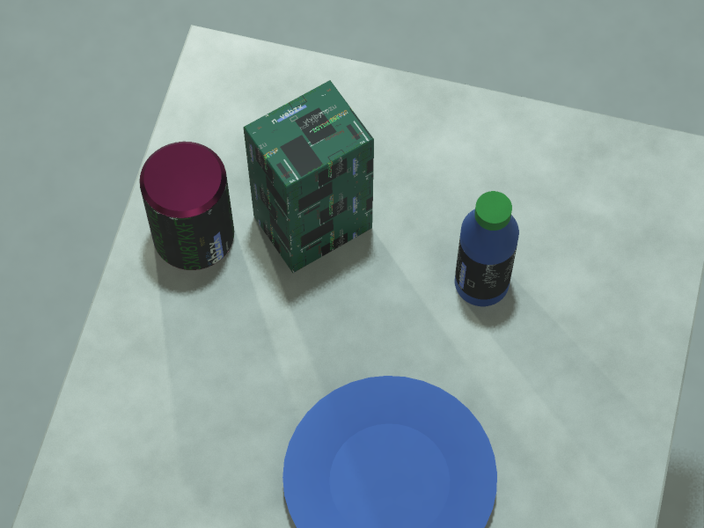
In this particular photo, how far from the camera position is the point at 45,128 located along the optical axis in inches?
92.33

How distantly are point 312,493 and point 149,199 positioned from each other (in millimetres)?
283

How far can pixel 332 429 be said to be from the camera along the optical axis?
4.653 ft

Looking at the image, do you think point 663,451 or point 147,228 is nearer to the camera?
point 663,451

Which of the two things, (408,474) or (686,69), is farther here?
(686,69)

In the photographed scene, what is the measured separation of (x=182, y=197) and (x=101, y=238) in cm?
88.9

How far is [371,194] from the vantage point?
57.21 inches

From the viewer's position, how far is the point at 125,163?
232.1 cm

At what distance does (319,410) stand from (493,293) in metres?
0.185

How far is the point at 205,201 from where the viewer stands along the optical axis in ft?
4.598

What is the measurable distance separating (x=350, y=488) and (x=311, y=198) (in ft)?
0.809

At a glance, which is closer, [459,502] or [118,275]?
[459,502]

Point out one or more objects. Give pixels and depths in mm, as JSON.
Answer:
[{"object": "can", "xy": [187, 205], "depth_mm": 1400}, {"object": "plate", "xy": [390, 459], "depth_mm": 1413}]

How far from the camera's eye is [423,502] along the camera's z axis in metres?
1.396

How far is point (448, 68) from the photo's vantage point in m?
2.388

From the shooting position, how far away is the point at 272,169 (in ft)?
4.461

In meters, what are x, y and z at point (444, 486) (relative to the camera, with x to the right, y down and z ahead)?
(0.078, 0.187, 1.403)

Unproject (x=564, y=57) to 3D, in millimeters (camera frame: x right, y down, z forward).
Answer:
(306, -297, 2396)
